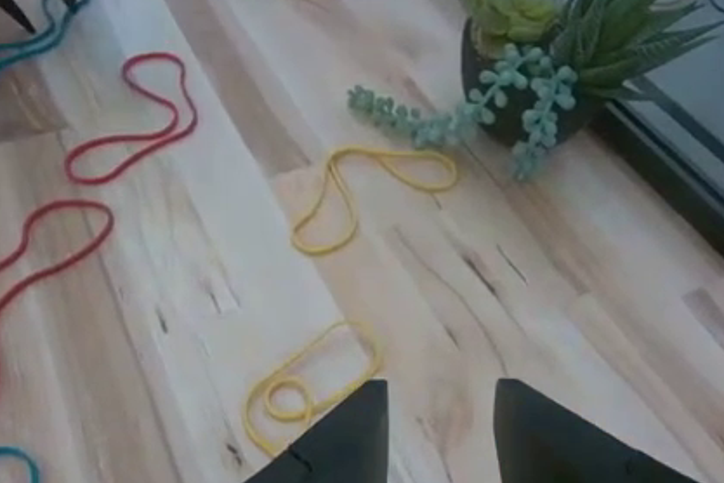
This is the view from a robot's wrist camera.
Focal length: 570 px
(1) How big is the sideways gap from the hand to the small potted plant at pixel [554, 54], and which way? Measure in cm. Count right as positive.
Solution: 7.9
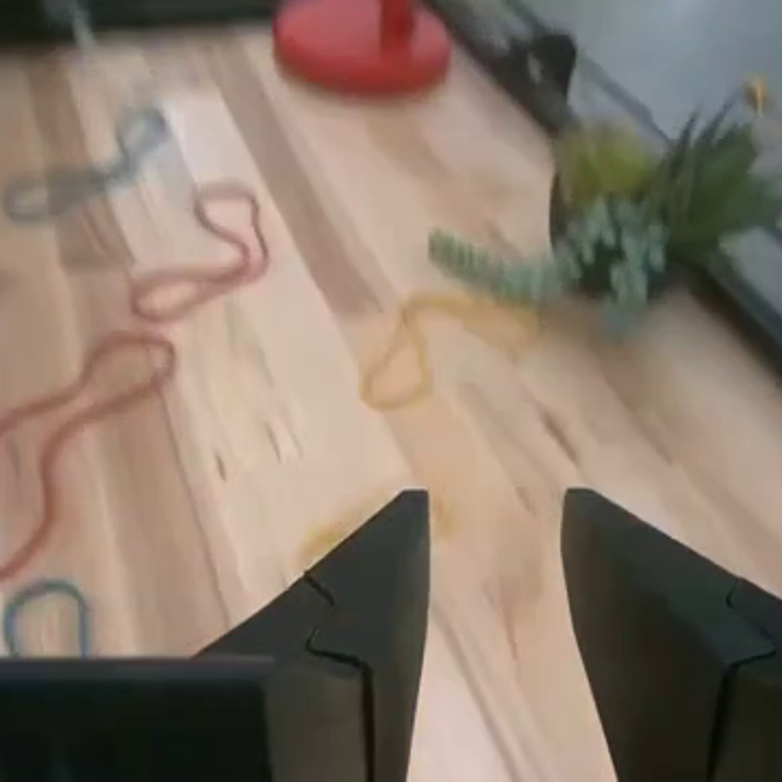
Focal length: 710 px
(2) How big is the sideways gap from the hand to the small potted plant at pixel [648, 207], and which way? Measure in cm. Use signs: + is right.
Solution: 10.2
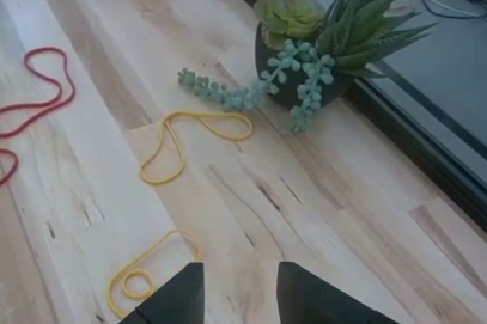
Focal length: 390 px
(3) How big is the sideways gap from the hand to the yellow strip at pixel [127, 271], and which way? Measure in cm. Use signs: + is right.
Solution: -6.4
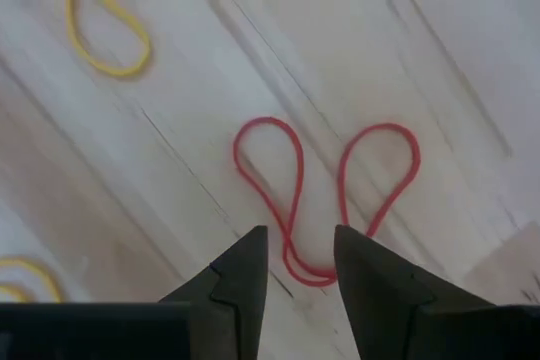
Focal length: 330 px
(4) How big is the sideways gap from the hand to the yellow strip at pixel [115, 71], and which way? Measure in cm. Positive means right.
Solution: -7.3
